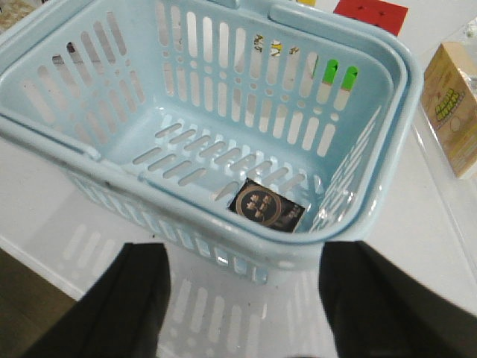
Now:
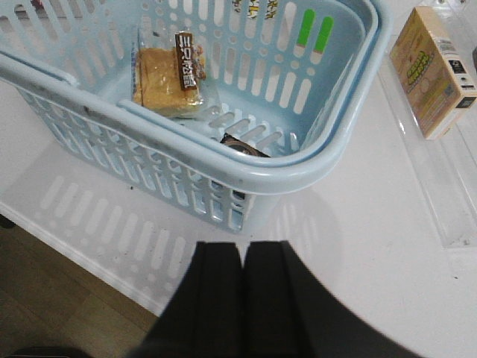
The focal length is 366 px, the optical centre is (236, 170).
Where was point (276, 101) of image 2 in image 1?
[298, 143]
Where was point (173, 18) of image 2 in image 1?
[193, 66]
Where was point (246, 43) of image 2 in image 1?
[267, 89]
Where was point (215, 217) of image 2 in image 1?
[239, 271]
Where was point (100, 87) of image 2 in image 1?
[121, 134]
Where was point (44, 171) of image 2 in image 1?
[67, 220]
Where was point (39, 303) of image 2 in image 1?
hidden
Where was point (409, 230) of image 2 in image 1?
[444, 281]
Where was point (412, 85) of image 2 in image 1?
[441, 122]
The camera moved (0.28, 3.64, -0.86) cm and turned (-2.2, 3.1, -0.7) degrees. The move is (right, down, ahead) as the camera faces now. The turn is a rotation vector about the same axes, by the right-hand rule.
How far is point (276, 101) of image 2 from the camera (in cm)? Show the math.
Match in image 1: (298, 143)
Lens distortion: small
Without the rotation = (298, 143) rotated by (2.2, -3.1, 0.7) degrees = (278, 130)
Shift in y = 130 - 101 = 29 px
Pixels from centre = 130 - 170 = -40 px
Depth = (focal length · move down - pixels from centre · move ahead) / shift = (366 · 3.64 - (-40) · (-0.86)) / 29 = (1332.24 - 34.4) / 29 = 1297.84 / 29 = 44.8 cm
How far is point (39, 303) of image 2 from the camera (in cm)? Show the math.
Match in image 1: hidden, so can't triangulate
Depth by eye ≈ 110.4 cm
